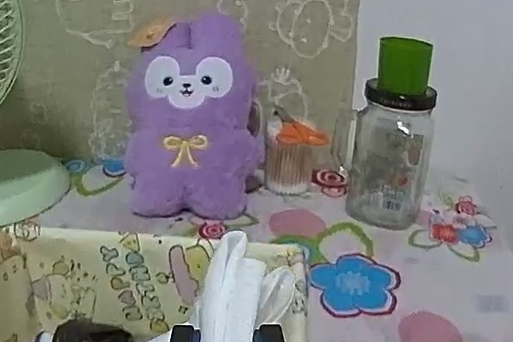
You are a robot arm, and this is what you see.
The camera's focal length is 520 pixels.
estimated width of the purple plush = 124 mm.
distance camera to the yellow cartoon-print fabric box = 337 mm.
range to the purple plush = 508 mm.
